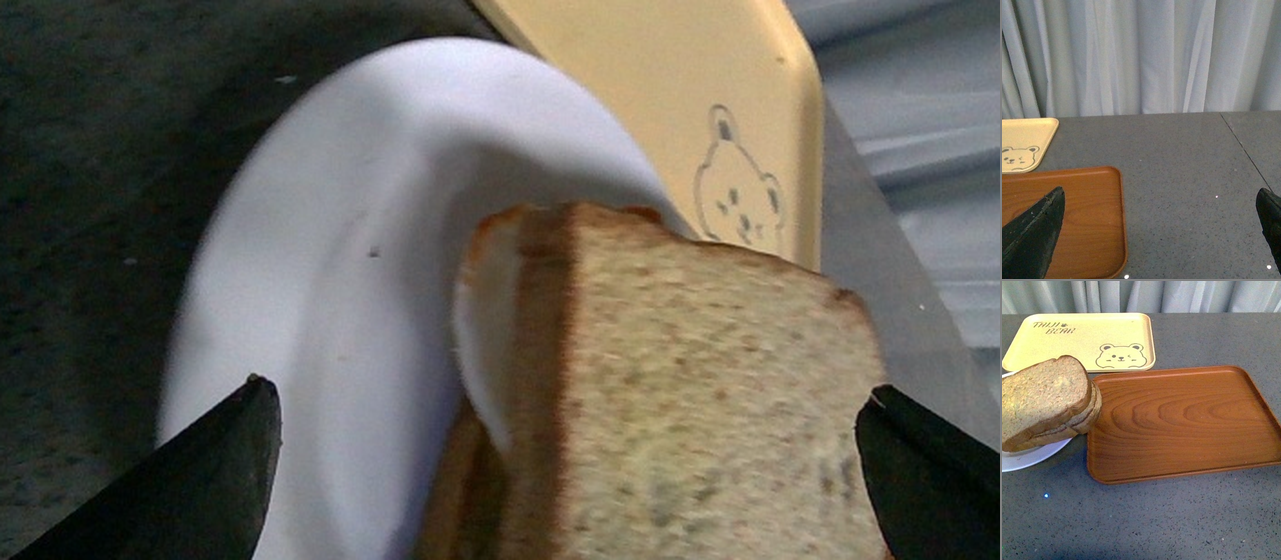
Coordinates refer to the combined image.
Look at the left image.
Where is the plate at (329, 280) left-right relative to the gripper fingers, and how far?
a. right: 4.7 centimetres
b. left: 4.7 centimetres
b.
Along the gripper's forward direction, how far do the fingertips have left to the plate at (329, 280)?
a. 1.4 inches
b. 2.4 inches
b.
